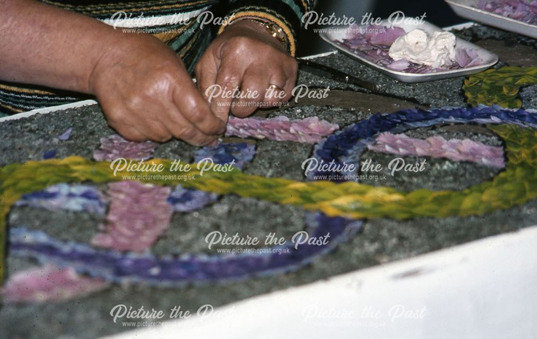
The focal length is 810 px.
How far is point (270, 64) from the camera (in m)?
0.80
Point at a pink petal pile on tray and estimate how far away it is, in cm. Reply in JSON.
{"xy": [381, 49], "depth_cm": 86.1}
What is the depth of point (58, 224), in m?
0.62
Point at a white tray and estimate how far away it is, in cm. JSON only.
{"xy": [414, 76], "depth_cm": 79.4}
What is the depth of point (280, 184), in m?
0.66
